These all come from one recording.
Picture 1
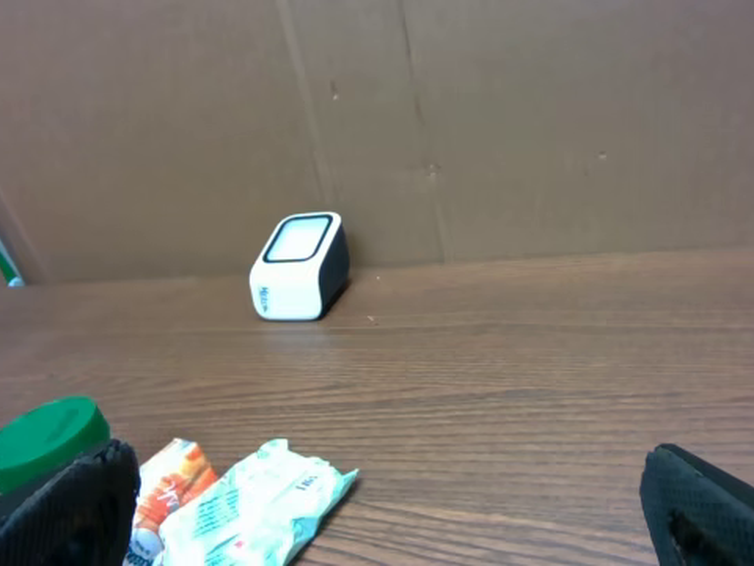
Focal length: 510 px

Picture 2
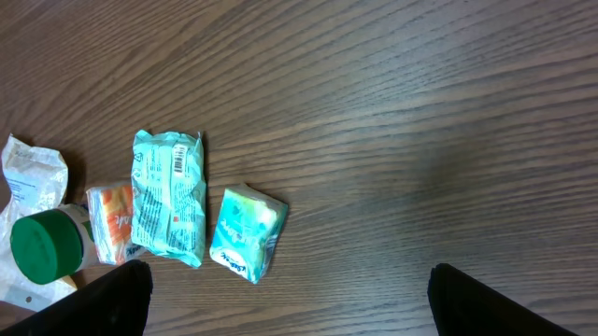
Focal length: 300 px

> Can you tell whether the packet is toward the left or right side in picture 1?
left
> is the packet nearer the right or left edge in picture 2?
left
